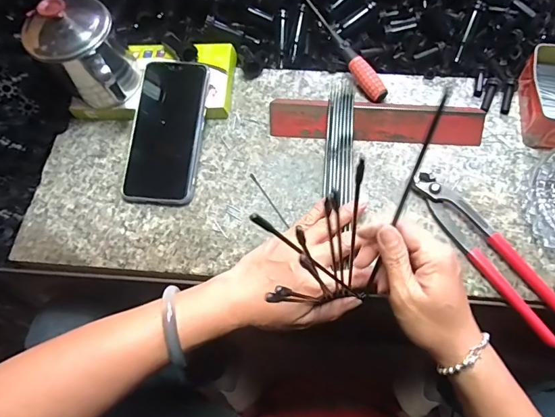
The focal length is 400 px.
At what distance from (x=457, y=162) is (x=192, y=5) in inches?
14.15

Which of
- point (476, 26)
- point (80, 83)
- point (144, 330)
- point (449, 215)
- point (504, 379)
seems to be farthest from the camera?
point (80, 83)

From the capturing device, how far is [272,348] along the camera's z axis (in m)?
0.837

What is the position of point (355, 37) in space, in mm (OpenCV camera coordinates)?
(94, -204, 470)

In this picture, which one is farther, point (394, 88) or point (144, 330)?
point (394, 88)

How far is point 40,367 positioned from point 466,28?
0.509 m

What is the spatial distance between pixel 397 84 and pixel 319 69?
97 millimetres

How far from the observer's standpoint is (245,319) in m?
0.351

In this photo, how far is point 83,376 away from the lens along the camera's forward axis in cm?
30.9

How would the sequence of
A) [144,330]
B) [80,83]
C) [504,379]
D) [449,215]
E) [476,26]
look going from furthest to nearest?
[80,83] → [476,26] → [449,215] → [144,330] → [504,379]

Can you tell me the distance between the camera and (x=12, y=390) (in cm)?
29.7

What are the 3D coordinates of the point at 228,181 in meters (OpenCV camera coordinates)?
(-0.051, -0.029, 0.441)

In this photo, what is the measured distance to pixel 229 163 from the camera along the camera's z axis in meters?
0.449

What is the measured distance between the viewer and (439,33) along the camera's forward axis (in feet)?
1.505

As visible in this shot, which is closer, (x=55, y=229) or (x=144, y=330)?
(x=144, y=330)

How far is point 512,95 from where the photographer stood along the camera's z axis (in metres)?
0.418

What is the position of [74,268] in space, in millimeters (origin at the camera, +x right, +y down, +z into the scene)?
(-203, 61, 435)

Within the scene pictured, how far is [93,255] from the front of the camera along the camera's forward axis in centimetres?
43.1

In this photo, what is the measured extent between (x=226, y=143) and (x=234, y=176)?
44 millimetres

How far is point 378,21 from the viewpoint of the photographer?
454 mm

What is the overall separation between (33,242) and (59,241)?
2.7cm

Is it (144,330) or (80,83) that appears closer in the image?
(144,330)

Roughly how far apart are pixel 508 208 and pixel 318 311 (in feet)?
0.718
